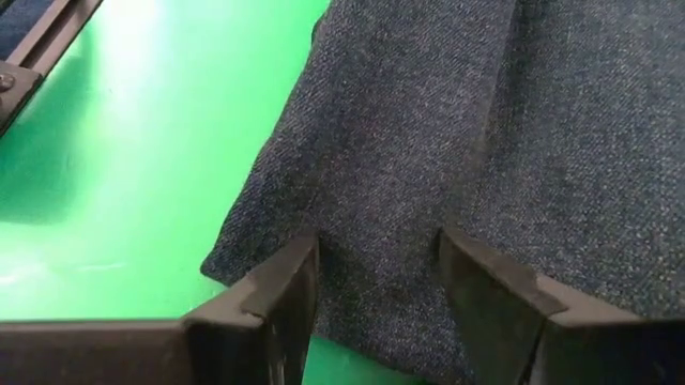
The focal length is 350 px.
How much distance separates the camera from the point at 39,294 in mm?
121

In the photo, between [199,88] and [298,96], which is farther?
[199,88]

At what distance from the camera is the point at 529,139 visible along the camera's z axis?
130 millimetres

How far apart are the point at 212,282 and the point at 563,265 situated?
120 mm

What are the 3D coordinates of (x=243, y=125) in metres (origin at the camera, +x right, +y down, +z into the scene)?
(-0.042, -0.029, 0.148)

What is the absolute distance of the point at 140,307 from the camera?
121mm

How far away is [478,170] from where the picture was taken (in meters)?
0.124

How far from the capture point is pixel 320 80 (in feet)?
0.375

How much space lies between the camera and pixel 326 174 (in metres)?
0.118

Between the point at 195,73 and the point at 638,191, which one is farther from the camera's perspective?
the point at 195,73

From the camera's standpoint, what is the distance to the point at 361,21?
0.394 feet

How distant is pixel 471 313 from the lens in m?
0.083

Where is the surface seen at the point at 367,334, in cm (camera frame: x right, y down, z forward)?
(0.8, 4.5, 11.1)

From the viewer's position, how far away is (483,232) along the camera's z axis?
119 millimetres

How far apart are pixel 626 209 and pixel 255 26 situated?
0.559ft

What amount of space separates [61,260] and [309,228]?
0.306 feet

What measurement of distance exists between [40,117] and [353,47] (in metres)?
0.136

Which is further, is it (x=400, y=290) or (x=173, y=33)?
(x=173, y=33)

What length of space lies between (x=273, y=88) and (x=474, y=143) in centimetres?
8.9

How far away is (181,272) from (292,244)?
0.203ft

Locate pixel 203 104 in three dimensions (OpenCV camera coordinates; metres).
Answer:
(-0.060, -0.039, 0.151)
